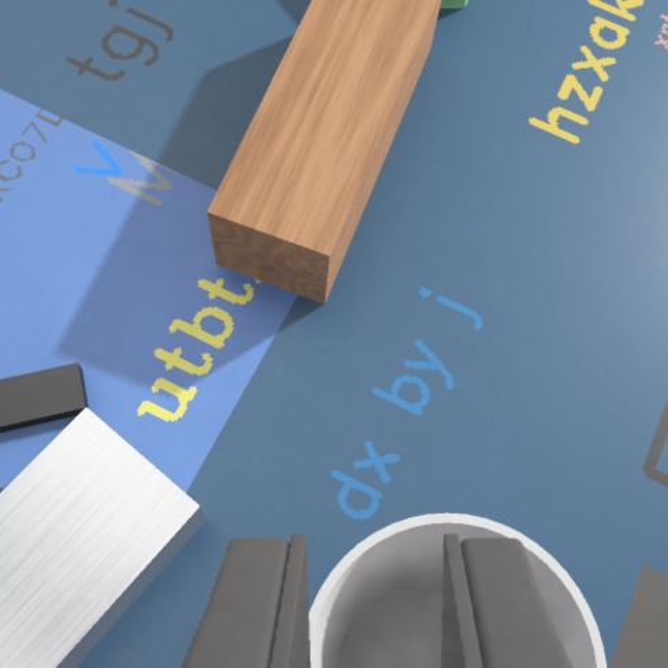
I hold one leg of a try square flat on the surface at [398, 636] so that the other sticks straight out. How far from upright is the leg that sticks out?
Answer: 0°
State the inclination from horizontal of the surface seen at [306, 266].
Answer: 90°
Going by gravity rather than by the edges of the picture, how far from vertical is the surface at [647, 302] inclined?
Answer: 90°
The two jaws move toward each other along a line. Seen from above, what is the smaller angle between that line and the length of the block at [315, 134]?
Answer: 70°
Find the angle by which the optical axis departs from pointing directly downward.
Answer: 22°
